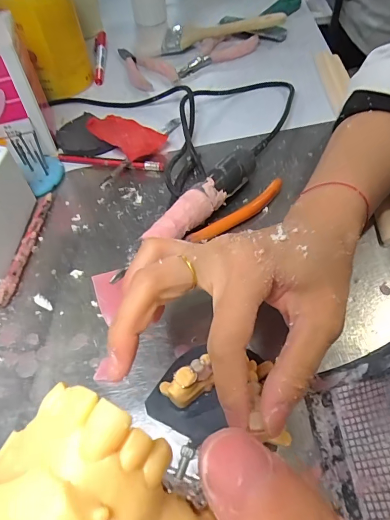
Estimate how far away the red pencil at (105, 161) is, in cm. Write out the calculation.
Edges: (60, 161), (164, 165)
Real size across the line of sight ≈ 10.1 cm
Size in pixels = √((164 - 60)² + (165 - 161)²) = 104 px
Focal length ≈ 370 px
Distance = focal length · real size / size in pixels = 370 · 10.1 / 104 = 35.9 cm
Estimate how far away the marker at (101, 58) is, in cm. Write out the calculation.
Edges: (100, 31), (100, 85)
Real size across the line of sight ≈ 7.3 cm
Size in pixels = 85 - 31 = 54 px
Distance = focal length · real size / size in pixels = 370 · 7.3 / 54 = 50.0 cm
